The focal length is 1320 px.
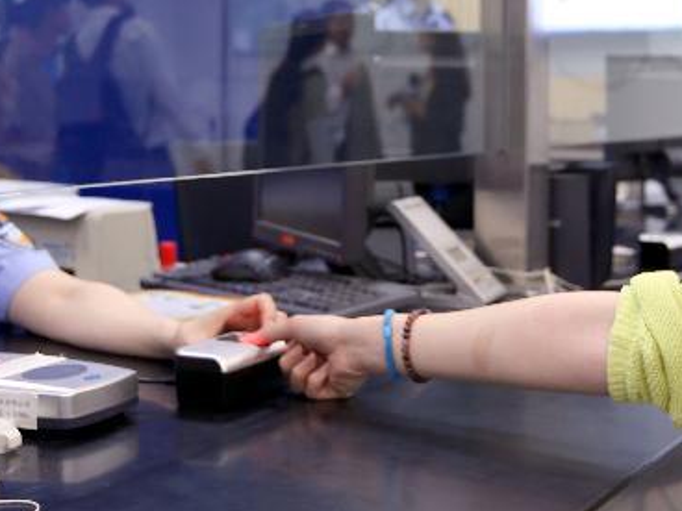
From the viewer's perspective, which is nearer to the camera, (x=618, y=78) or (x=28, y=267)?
(x=28, y=267)

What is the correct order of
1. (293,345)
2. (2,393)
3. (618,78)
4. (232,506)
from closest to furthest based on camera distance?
1. (232,506)
2. (2,393)
3. (293,345)
4. (618,78)

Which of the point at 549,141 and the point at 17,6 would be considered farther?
the point at 549,141

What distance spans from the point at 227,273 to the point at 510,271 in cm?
50

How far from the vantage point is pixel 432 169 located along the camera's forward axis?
7.44 ft

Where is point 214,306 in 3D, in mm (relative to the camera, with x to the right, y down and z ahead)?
(-160, 64, 1652)

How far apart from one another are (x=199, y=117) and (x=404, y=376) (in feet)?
2.14

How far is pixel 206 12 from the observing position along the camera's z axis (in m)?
1.86

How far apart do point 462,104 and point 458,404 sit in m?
1.04

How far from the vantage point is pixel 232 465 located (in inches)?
42.1

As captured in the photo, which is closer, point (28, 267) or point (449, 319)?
point (449, 319)

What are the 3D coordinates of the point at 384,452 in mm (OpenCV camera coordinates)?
(37, 167, 1123)

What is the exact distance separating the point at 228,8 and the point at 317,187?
0.37m

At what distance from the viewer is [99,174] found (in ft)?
5.62

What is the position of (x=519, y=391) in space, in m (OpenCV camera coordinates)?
(0.18, 0.14, 1.38)

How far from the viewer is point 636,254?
8.28ft

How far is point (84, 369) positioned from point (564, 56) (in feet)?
8.17

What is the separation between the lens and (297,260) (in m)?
2.17

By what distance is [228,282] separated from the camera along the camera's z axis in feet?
6.30

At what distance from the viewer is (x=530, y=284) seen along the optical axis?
213 cm

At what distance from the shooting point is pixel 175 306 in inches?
64.3

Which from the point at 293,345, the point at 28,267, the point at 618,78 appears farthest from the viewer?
the point at 618,78

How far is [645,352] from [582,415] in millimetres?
146
